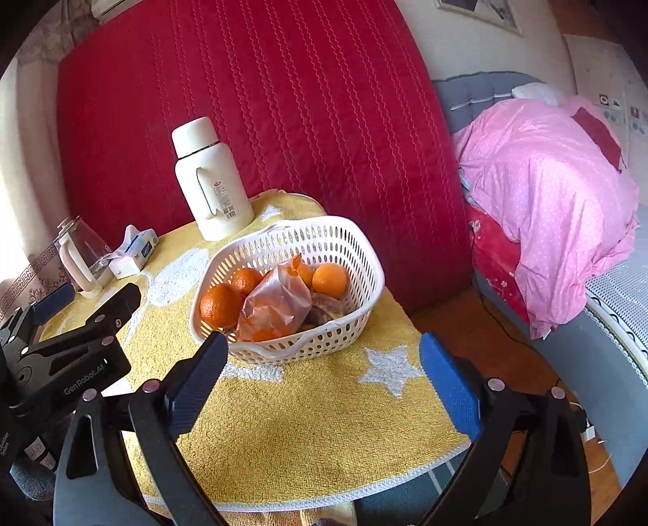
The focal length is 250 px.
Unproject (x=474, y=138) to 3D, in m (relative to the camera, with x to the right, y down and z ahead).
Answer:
(0.771, -0.636, 0.954)

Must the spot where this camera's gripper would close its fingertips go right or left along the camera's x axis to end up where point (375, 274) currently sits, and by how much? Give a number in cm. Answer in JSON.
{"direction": "right", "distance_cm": 4.2}

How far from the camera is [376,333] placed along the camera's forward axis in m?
0.229

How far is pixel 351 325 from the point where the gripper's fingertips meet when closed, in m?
0.047

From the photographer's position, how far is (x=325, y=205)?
898mm

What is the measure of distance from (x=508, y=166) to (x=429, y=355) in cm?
101.1

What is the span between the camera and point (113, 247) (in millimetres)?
813

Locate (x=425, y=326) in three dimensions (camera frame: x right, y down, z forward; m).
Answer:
(0.464, 0.272, 1.011)

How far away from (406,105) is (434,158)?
0.250m

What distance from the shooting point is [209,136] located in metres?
0.393

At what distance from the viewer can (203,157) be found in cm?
39.1

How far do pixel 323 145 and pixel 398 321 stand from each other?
2.556ft

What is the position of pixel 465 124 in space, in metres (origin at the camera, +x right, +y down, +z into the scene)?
(0.786, -0.763, 1.024)

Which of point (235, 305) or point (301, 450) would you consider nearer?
point (301, 450)

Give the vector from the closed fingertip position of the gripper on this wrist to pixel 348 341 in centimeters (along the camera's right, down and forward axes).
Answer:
(2.2, 2.6, 6.8)

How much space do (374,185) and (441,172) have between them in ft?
1.041

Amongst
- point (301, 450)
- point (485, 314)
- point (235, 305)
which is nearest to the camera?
point (301, 450)

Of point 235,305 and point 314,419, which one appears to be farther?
point 235,305

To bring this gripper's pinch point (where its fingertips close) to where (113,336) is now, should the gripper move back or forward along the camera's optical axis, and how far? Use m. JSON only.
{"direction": "back", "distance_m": 0.047}

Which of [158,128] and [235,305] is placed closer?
[235,305]

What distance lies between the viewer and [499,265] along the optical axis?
84.6 cm

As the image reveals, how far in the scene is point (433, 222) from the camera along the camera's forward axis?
0.968 meters

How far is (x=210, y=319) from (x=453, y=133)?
137.2cm

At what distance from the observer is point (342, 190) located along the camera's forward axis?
88.9 cm

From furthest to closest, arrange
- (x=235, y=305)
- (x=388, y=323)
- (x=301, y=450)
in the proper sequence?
(x=388, y=323), (x=235, y=305), (x=301, y=450)

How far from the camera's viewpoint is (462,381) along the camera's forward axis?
7.1cm

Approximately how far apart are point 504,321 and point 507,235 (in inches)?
15.05
